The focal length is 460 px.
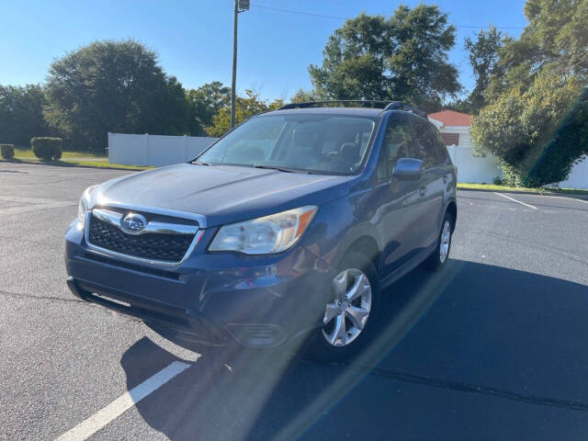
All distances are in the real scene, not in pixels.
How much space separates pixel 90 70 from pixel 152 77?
5562mm

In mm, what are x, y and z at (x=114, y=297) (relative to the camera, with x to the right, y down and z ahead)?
(-1114, 476, 2826)

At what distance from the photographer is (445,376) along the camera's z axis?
10.5 feet

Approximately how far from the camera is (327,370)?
324 cm

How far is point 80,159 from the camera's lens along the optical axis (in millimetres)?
30266

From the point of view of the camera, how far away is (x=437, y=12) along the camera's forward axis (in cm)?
3684

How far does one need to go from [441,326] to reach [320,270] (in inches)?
71.9

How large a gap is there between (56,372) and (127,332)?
73cm

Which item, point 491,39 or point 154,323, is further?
point 491,39

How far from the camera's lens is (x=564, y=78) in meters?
30.6

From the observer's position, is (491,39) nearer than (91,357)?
No

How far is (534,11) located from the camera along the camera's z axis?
37688 millimetres

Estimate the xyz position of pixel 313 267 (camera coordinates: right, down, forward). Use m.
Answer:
(0.12, 0.28, 2.74)

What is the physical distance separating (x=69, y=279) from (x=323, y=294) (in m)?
1.72

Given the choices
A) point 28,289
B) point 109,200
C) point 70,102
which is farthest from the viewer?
point 70,102

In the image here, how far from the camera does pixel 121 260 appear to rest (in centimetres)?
278

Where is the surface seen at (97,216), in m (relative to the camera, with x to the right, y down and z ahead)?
(-1.29, -0.03, 2.99)

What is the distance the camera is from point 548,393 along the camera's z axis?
3.01 metres

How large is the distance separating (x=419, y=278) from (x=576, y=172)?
59.7 feet

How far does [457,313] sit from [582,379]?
1279 mm

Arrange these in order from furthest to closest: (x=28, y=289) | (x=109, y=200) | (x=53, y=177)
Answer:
(x=53, y=177)
(x=28, y=289)
(x=109, y=200)

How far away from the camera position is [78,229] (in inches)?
123
